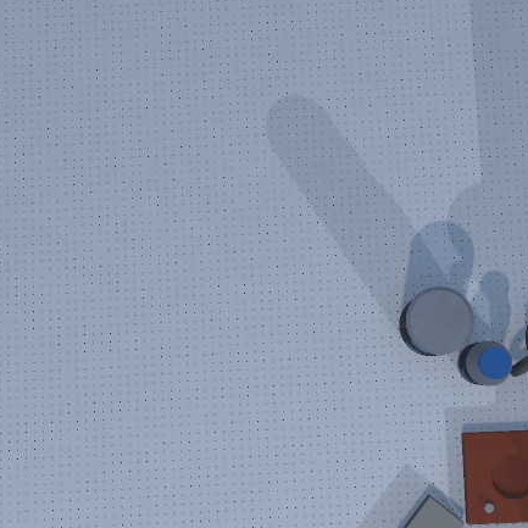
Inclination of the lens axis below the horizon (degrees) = 83 degrees
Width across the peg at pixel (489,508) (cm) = 1 centimetre
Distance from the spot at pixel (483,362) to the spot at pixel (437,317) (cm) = 6 centimetres
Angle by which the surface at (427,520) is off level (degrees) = 0 degrees
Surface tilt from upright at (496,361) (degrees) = 90 degrees
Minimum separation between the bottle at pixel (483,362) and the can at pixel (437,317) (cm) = 1 centimetre
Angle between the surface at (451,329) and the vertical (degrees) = 90 degrees
